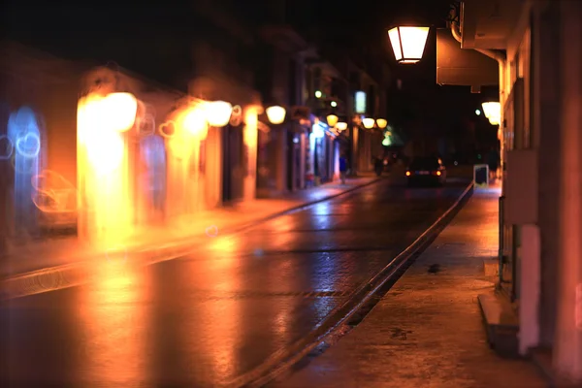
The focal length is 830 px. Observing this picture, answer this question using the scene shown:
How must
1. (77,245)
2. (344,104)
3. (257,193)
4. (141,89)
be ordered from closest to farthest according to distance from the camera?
(77,245) → (141,89) → (257,193) → (344,104)

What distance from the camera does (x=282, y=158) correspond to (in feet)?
123

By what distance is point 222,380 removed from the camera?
23.7ft

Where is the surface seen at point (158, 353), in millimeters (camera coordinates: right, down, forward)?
(-1312, 1581, 8227)

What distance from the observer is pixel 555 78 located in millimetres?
7184

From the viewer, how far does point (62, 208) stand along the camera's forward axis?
18.1 meters

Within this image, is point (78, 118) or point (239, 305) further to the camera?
point (78, 118)

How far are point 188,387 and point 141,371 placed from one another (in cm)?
72

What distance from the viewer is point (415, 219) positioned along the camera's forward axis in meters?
24.1

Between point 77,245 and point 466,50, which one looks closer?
point 466,50

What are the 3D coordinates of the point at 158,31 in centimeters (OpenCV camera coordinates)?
(-377, -462, 2361)

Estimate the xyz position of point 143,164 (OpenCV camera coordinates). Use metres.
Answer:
(-4.00, -0.80, 22.45)

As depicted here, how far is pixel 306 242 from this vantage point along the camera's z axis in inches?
730

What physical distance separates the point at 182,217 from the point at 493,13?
1710 centimetres

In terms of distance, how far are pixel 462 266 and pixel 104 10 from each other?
1148 centimetres

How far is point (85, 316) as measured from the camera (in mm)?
10219

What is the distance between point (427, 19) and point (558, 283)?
18.7 feet

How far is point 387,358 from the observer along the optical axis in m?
7.76

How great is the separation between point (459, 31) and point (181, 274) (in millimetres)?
6111

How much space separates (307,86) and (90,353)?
3623 centimetres

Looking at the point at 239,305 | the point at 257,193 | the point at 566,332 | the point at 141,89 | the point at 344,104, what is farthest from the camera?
the point at 344,104

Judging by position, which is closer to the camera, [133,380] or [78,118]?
[133,380]

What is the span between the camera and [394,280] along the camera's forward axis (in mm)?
12797
